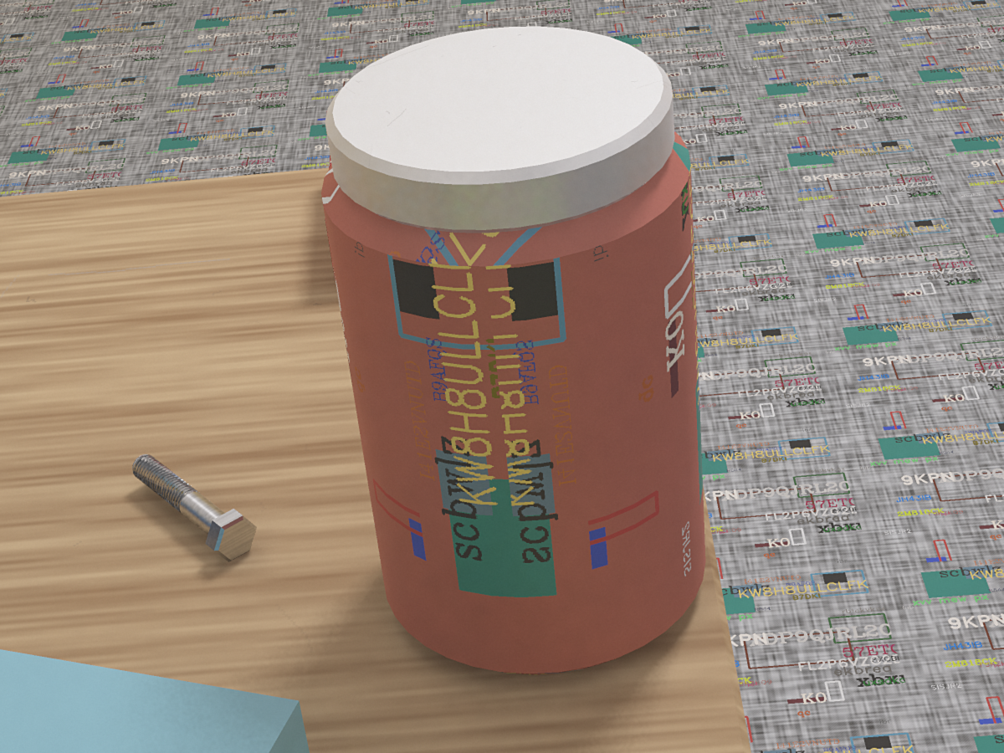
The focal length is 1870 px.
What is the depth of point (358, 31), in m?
3.127
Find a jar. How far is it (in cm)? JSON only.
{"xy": [522, 342], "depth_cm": 41.3}
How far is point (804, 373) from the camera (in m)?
2.173
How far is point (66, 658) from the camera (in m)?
0.497
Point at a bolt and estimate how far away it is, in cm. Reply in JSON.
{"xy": [197, 509], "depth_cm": 53.1}
